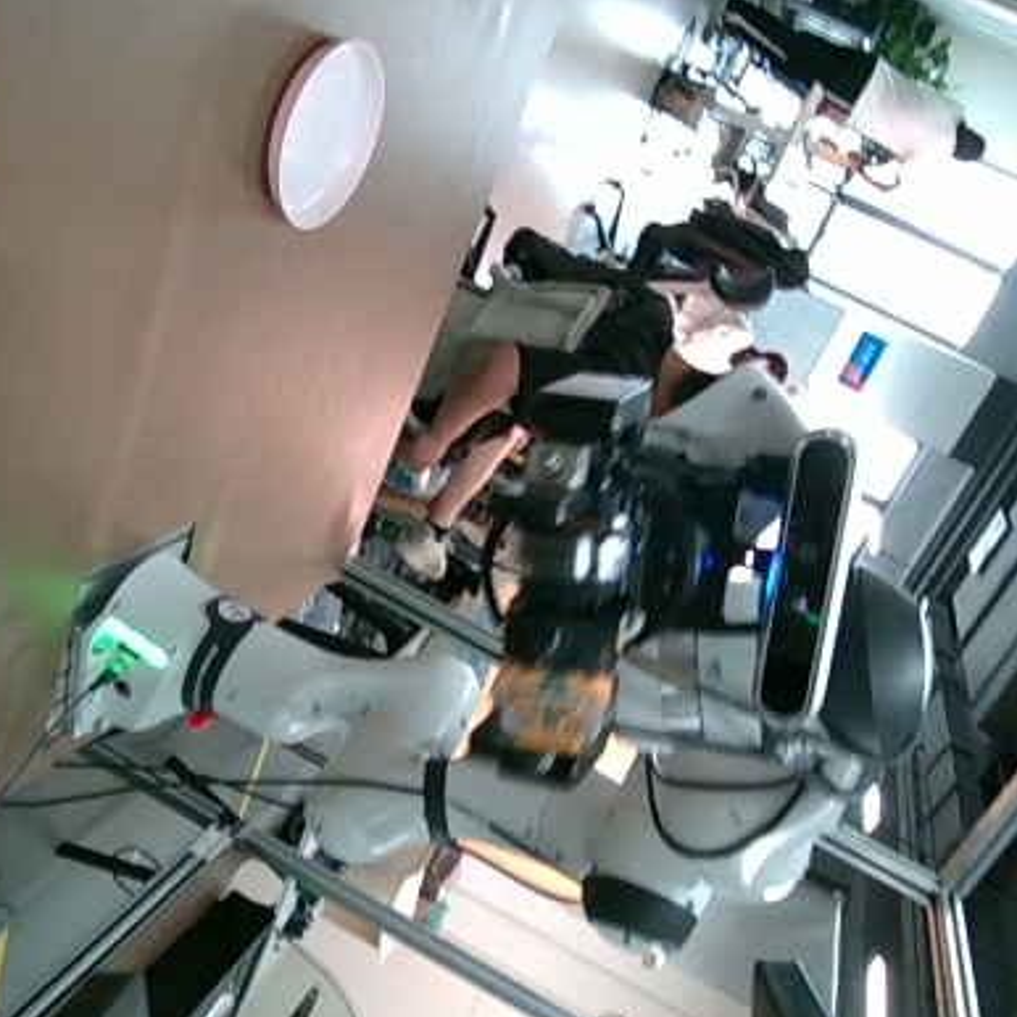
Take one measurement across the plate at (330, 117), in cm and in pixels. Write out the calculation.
Actual size ~ 18.1 cm
Edge pixels: (294, 222), (355, 40)
Apparent size = sqrt((355 - 294)**2 + (222 - 40)**2) = 192 px
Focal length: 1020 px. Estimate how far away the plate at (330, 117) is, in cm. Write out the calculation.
Distance = focal length * actual size / apparent size = 1020 * 18.1 / 192 = 96.2 cm
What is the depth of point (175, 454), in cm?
106.7
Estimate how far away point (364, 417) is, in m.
1.537
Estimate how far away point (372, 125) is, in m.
1.090
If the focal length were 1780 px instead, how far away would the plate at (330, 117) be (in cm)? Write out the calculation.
Distance = focal length * actual size / apparent size = 1780 * 18.1 / 192 = 167.8 cm
